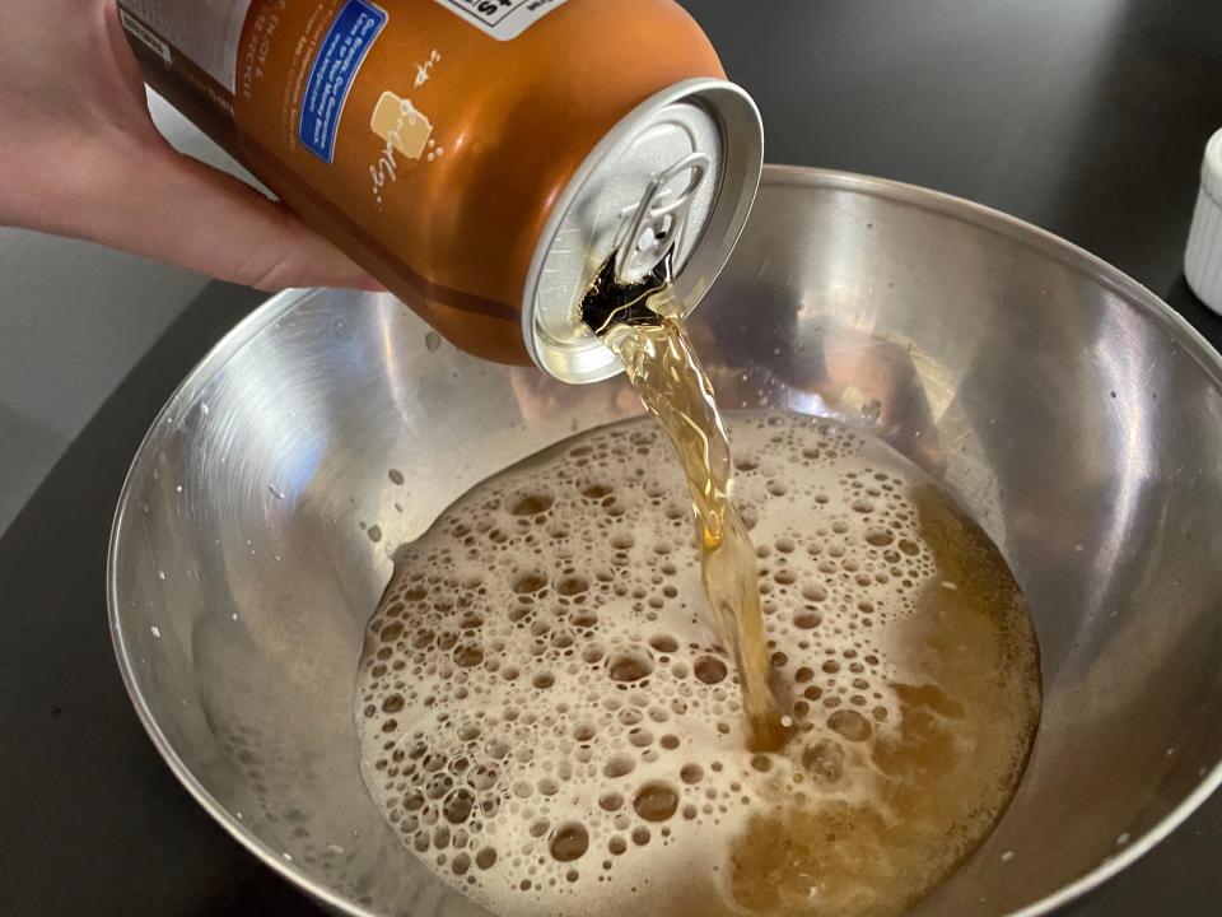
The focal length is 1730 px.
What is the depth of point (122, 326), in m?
0.408
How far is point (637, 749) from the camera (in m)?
0.325
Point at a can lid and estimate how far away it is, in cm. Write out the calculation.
Pixel: (609, 199)
Opposite edges: (532, 357), (744, 92)
Apparent size = √((744 - 532)² + (357 - 92)²) = 339 px
Actual size ≈ 5.3 cm
Depth = focal length × actual size / apparent size = 1730 × 5.3 / 339 = 27.0 cm
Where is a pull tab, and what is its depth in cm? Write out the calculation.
Pixel: (657, 219)
Opposite edges: (619, 282), (700, 153)
Apparent size = √((700 - 619)² + (282 - 153)²) = 152 px
Actual size ≈ 2.4 cm
Depth = focal length × actual size / apparent size = 1730 × 2.4 / 152 = 27.3 cm
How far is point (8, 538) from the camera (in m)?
0.363
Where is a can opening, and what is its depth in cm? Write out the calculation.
Pixel: (624, 297)
Opposite edges: (582, 321), (672, 269)
Apparent size = √((672 - 582)² + (321 - 269)²) = 104 px
Actual size ≈ 1.7 cm
Depth = focal length × actual size / apparent size = 1730 × 1.7 / 104 = 28.3 cm
